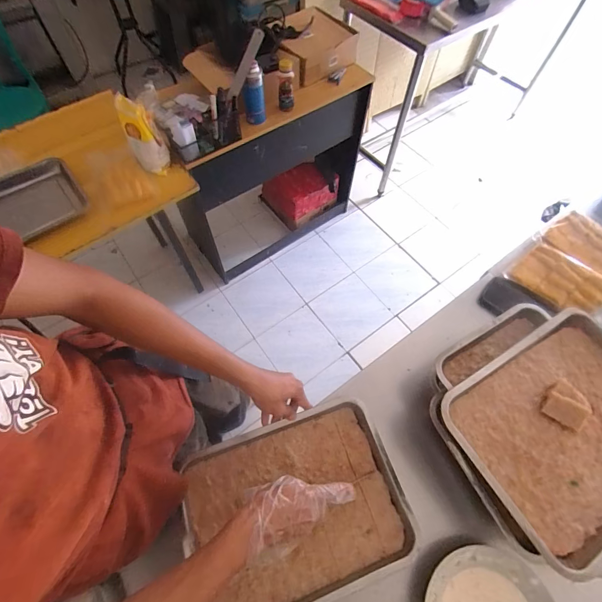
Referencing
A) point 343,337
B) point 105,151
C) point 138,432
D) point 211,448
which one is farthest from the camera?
point 343,337

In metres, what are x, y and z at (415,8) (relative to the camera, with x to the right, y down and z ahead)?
(0.471, -1.203, 1.347)

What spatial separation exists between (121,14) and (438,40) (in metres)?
1.814

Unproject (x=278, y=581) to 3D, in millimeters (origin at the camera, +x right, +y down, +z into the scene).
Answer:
(-35, 421, 529)

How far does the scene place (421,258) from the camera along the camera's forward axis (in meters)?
1.827

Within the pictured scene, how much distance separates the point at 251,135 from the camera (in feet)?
3.651

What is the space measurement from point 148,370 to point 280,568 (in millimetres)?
366

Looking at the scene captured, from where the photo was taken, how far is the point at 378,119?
2.313 metres

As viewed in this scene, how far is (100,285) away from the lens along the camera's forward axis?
0.390 meters

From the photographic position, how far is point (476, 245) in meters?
1.856

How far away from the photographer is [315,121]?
1.322 meters

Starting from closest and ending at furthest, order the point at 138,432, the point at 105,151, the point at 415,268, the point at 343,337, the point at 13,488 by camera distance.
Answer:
the point at 13,488
the point at 138,432
the point at 105,151
the point at 343,337
the point at 415,268

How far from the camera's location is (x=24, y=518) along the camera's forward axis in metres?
0.263

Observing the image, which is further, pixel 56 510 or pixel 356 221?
pixel 356 221

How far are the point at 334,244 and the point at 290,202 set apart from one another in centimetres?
34.4

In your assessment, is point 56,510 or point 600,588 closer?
point 56,510

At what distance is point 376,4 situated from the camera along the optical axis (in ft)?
4.394

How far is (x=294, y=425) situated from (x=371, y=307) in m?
1.131

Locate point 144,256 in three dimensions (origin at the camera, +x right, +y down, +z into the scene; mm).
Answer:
(-795, -229, 1698)

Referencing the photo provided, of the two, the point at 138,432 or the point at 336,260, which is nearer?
the point at 138,432

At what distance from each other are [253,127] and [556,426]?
1.113 meters

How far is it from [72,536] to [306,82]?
4.634 feet

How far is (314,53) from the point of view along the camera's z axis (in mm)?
1190
